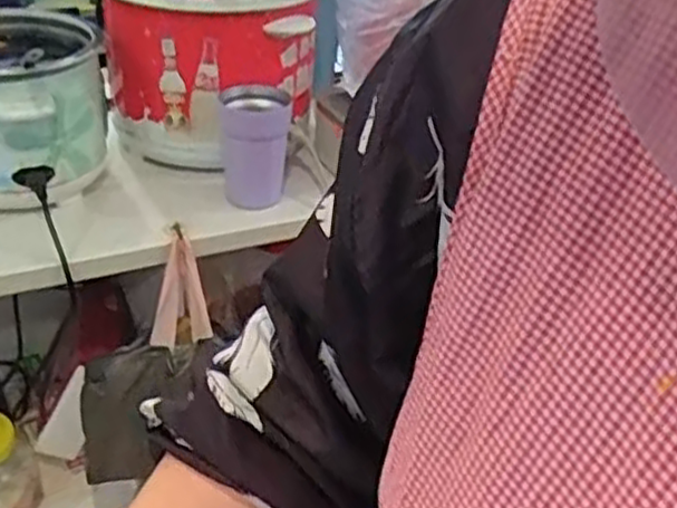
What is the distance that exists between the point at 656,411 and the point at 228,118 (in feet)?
2.465

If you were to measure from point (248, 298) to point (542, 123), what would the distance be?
1.200 meters

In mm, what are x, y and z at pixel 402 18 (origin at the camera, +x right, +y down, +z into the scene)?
(77, -289, 1012)

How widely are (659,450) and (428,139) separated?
129mm

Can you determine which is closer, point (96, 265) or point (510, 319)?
point (510, 319)

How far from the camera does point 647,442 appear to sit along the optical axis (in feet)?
0.708

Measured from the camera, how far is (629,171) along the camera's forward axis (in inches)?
9.00

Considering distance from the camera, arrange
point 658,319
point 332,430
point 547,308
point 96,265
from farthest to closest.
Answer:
point 96,265, point 332,430, point 547,308, point 658,319

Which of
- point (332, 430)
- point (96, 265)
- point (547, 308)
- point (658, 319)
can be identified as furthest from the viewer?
point (96, 265)

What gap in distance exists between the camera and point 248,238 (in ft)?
3.223

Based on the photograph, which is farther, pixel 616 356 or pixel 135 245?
pixel 135 245

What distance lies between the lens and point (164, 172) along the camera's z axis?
1.030 meters

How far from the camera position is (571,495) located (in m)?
0.229

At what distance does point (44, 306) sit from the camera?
3.989 feet

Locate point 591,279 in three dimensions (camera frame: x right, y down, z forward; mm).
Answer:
(70, 7, 233)

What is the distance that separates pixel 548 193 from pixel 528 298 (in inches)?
1.23

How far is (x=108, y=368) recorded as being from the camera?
0.975 metres

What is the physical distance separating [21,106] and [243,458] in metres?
0.536

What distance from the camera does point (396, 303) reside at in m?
0.313

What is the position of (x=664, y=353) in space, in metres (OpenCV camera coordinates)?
(0.083, 0.025, 0.215)

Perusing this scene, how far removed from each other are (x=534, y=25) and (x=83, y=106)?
0.712 m

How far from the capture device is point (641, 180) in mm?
226

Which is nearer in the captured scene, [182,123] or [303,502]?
[303,502]
